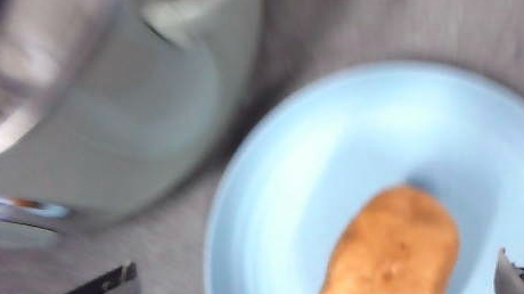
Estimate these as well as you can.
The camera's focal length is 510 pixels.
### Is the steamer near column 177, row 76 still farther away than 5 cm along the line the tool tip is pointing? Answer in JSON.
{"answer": true}

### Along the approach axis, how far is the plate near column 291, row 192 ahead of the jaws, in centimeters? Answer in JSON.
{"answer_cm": 15.3}

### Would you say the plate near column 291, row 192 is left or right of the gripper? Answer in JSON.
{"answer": "left"}

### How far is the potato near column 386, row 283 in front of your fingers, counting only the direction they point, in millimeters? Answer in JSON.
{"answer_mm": 80}

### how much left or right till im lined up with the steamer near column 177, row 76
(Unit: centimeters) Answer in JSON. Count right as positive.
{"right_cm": -6.3}

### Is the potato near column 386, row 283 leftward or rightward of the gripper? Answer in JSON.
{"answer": "right"}

